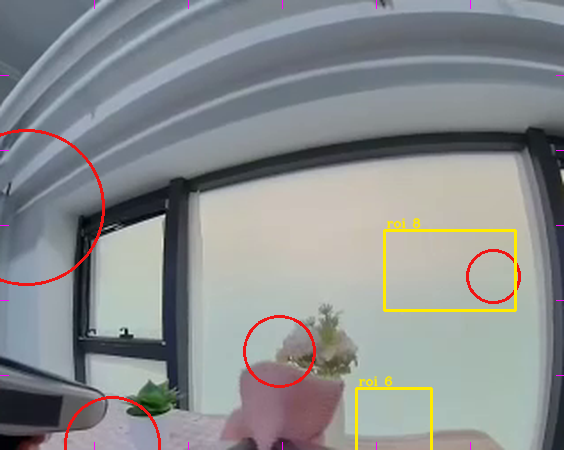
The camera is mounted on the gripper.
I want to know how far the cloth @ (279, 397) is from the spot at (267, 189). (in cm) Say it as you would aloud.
One hundred twenty-eight centimetres.

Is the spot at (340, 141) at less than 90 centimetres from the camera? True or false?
False.

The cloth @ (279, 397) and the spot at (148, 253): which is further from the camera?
The spot at (148, 253).

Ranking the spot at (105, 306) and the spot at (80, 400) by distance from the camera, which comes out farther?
The spot at (105, 306).

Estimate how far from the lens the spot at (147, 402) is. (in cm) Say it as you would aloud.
Forty-five centimetres.

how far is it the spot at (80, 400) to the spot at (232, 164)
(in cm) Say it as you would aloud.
One hundred thirty-two centimetres.

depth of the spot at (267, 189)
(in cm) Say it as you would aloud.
One hundred thirty-five centimetres.

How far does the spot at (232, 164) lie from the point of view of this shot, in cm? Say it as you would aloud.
One hundred thirty-six centimetres.

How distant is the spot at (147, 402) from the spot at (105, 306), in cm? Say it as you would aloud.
One hundred forty centimetres.

